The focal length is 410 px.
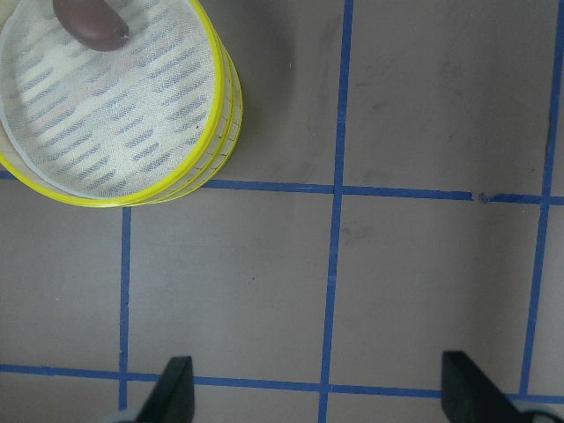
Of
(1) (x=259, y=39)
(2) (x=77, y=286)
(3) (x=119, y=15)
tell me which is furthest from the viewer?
(2) (x=77, y=286)

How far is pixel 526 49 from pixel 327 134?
238mm

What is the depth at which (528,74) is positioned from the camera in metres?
0.451

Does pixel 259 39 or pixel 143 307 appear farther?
pixel 143 307

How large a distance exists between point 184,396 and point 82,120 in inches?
12.88

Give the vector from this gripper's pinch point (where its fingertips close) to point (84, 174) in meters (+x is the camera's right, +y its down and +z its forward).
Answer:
(-0.203, -0.092, 0.225)

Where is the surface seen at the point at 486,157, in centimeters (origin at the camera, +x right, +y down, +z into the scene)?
(22.5, -5.8, 46.0)

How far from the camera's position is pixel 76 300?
0.486m

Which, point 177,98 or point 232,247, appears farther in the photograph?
point 232,247

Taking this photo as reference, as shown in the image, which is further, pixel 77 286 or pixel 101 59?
pixel 77 286

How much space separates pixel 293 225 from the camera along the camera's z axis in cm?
47.2

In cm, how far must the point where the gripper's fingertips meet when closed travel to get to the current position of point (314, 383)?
36.3

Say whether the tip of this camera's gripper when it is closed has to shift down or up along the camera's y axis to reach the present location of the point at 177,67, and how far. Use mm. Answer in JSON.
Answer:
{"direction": "up", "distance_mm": 190}

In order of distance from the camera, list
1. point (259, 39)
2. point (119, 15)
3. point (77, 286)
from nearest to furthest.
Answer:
point (119, 15) < point (259, 39) < point (77, 286)

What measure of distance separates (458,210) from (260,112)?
0.828 ft

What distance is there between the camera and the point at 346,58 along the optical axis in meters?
0.454

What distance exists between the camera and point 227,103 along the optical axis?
373 mm

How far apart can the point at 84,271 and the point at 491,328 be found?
0.486 m

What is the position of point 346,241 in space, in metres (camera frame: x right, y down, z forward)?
(0.069, 0.038, 0.473)

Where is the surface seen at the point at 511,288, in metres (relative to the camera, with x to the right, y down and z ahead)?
(0.261, 0.093, 0.474)

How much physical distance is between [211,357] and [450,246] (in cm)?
31.1

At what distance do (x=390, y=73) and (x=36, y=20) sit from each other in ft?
1.169

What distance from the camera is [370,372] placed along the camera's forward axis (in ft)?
1.595

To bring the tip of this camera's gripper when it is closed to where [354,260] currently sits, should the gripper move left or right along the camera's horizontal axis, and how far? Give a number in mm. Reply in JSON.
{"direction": "right", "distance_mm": 68}

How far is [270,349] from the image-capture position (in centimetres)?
48.6

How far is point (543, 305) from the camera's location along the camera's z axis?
47.4 centimetres

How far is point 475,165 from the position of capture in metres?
0.461
